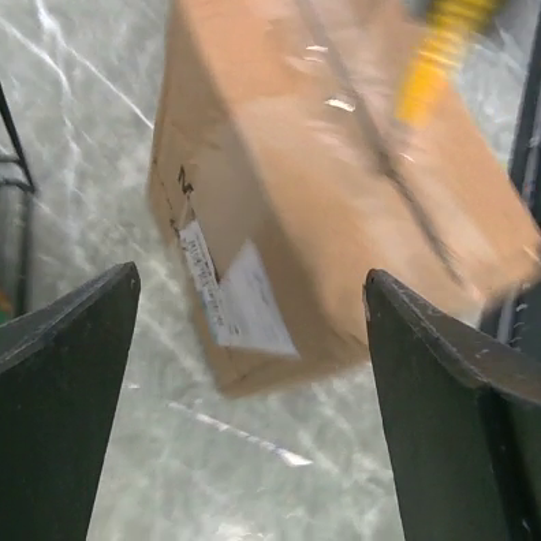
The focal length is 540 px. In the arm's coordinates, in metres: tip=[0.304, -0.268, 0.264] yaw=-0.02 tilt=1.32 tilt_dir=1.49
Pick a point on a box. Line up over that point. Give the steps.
Box: at (290, 52)
Spot straight below the gripper: (183, 386)
Offset right in the picture ≈ 0.017 m
Offset up in the picture ≈ 0.103 m
Picture right, in the arm's axes = (cos(yaw), sin(yaw)) = (cos(-0.02), sin(-0.02)) = (1.000, -0.020)
Picture up, in the arm's axes = (-sin(yaw), cos(yaw)) = (0.020, 1.000)
Move = offset right × picture right + offset up × picture up = 0.017 × (1.000, -0.020) + 0.103 × (0.020, 1.000) = (0.019, 0.103) m
New position = tip + move = (0.304, -0.268) + (0.019, 0.103) = (0.323, -0.165) m
Length of the move = √(0.019² + 0.103²) = 0.105 m
Lined up before the move (within 0.02 m)? 0.105 ≥ 0.02, so no
